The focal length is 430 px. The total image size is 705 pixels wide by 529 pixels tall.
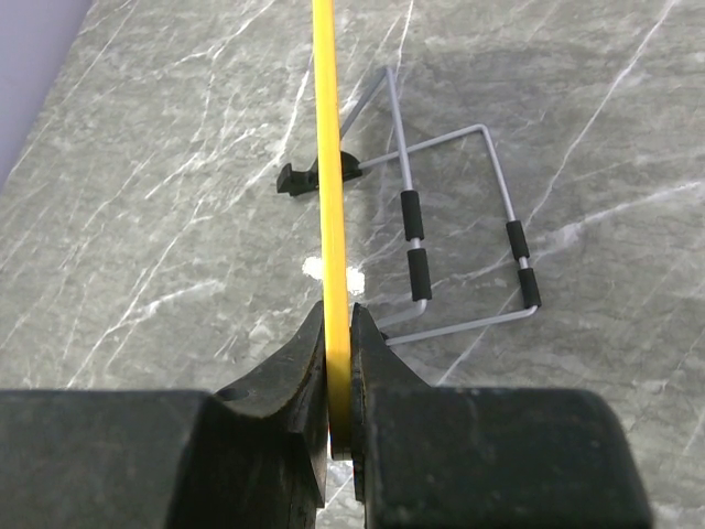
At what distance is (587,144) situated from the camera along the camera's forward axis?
0.299 m

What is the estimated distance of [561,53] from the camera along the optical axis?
0.324m

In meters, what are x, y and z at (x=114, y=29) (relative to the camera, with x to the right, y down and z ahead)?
(-0.350, -0.330, 0.605)

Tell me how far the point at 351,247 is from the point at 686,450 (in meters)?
0.251

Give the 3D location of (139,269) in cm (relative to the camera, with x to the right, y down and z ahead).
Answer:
(-23.5, 0.7, 45.5)

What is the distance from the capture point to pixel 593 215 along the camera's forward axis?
11.26 inches

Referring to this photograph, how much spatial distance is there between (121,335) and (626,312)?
0.448 meters

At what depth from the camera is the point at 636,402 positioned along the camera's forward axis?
0.251m

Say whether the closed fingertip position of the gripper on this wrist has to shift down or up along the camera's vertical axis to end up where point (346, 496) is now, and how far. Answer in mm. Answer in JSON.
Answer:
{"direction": "down", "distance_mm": 18}

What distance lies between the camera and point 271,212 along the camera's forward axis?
0.400 meters

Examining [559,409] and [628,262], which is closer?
[559,409]

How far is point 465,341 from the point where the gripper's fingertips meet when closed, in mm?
173

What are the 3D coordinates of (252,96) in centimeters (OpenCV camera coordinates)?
(-11.3, -17.4, 45.1)

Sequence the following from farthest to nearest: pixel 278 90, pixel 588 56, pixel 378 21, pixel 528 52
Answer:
pixel 278 90
pixel 378 21
pixel 528 52
pixel 588 56

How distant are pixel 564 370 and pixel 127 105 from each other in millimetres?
571

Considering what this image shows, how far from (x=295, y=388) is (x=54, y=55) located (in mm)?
810

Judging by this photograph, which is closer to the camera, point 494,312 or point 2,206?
point 494,312

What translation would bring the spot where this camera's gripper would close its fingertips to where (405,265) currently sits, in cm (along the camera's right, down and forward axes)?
(4.0, -1.7, 18.3)

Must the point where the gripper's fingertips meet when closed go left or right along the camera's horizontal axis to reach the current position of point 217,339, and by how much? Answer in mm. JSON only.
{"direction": "left", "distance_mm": 124}

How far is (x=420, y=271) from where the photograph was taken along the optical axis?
1.033 ft

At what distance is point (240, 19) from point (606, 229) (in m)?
0.448

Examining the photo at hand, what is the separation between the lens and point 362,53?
0.404m

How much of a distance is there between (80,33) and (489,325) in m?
0.726

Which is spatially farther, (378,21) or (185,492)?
(378,21)

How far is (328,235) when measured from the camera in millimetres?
108

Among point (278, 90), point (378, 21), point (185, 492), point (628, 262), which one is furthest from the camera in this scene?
point (278, 90)

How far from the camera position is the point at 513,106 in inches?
12.95
